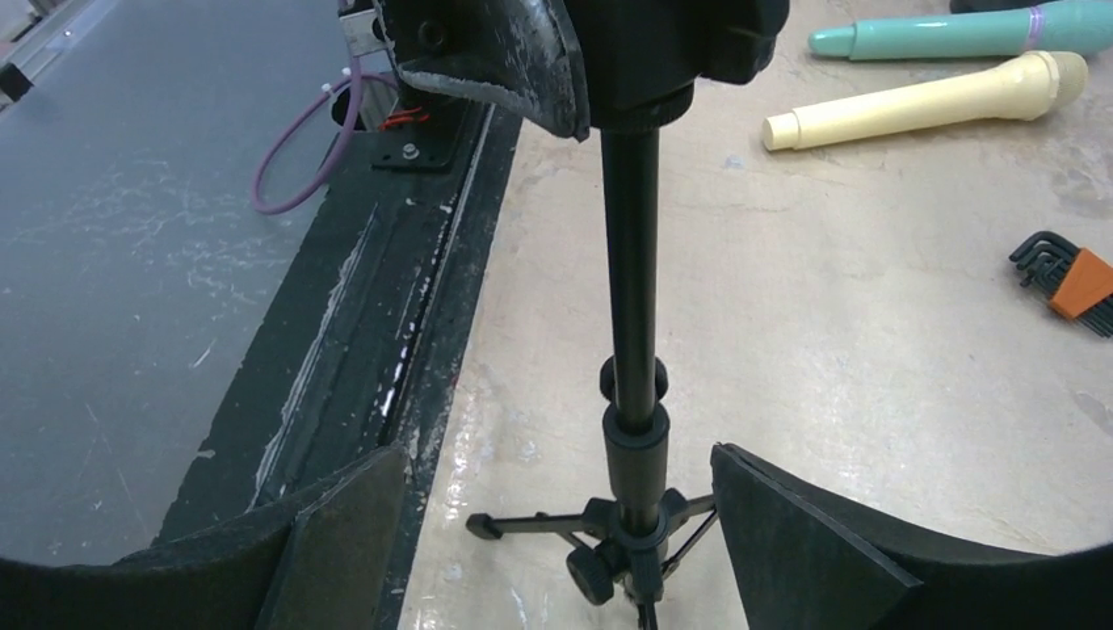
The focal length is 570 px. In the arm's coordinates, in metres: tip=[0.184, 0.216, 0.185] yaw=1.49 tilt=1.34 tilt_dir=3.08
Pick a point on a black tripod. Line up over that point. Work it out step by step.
Black tripod: pixel (631, 524)
Going straight down, the gripper lands at: (579, 545)
Gap right in the image: about 0.019 m
Gap up in the image: about 0.001 m
Image right, in the arm's axes = (cos(yaw), sin(yaw)) = (cos(1.49), sin(1.49)) = (0.081, 0.997)
Image up, in the arm's axes = (-sin(yaw), cos(yaw)) = (-0.997, 0.081)
Move = gap right * image right + gap up * image up = 0.019 * (0.081, 0.997) + 0.001 * (-0.997, 0.081) = (0.001, 0.019) m
Goal = tip + move = (0.184, 0.216) + (0.001, 0.019) = (0.185, 0.235) m
Length of the move = sqrt(0.001^2 + 0.019^2) = 0.019 m
Lined up to begin with (within 0.02 m)? 0.019 < 0.02, so yes
